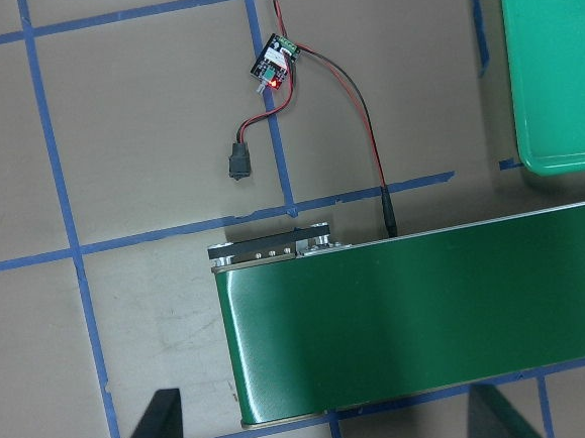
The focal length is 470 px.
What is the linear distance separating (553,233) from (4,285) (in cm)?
56.9

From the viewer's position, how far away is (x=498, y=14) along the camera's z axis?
0.522m

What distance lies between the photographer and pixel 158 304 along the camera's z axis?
0.510 metres

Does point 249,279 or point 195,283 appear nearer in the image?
point 249,279

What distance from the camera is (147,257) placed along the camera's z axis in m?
0.509

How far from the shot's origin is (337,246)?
0.451m

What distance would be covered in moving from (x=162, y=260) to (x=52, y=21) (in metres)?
0.282

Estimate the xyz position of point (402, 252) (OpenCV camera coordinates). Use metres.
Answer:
(0.105, 0.032, 0.447)

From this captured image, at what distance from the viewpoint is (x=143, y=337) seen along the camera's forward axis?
0.510 meters

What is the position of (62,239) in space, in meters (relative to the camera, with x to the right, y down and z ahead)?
(-0.250, 0.022, 0.504)

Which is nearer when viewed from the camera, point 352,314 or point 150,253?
point 352,314

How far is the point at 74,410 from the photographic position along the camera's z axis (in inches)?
19.97

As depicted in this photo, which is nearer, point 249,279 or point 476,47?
point 249,279

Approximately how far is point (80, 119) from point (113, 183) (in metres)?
0.077

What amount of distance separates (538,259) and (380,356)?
17.9 centimetres

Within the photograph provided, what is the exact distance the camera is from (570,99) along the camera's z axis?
526 millimetres

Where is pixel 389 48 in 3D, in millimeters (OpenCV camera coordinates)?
(106, -186, 518)

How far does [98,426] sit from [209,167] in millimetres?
312

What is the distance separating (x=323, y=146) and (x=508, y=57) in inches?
8.57

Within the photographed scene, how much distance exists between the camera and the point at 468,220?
0.525m

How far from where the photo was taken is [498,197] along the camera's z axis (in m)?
0.526
